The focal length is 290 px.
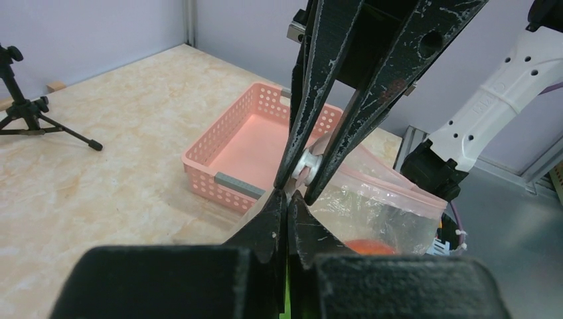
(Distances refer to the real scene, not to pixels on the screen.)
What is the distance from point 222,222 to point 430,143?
0.35 m

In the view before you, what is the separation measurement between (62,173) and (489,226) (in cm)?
78.2

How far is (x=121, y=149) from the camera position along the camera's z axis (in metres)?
0.53

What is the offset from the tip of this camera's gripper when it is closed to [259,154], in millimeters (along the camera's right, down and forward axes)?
(-55, -30, 435)

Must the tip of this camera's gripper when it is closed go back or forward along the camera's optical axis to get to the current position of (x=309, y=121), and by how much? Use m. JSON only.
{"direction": "back", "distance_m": 0.029}

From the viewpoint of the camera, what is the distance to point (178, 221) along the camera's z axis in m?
0.44

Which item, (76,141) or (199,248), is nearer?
(199,248)

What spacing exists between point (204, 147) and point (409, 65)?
428mm

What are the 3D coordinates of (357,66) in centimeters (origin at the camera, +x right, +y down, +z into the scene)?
(3.8, -4.9, 15.1)

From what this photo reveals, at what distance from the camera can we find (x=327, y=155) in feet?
0.41

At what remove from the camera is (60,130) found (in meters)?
0.49

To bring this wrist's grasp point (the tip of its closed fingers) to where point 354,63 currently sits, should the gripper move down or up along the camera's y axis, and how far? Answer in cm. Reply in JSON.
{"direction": "up", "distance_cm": 7.0}

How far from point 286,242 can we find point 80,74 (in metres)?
0.79

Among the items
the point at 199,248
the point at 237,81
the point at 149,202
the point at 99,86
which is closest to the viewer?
the point at 199,248

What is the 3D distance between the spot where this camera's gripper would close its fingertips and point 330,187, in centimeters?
4.0

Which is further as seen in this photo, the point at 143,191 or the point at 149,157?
the point at 149,157

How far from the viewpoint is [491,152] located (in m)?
0.70

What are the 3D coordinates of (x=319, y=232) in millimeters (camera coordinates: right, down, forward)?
(10, 23, 91)

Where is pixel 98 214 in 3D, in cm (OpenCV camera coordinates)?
(-28.1, 8.2, 42.5)

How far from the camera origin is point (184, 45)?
877 millimetres

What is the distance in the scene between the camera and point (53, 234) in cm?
39.1

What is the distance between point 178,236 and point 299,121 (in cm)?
36.8

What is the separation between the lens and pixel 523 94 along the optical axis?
1.193 ft

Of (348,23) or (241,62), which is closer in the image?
(348,23)

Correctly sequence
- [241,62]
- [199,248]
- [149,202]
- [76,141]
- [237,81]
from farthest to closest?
[241,62] → [237,81] → [76,141] → [149,202] → [199,248]

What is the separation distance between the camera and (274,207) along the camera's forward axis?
11.6 centimetres

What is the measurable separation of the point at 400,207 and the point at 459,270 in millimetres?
170
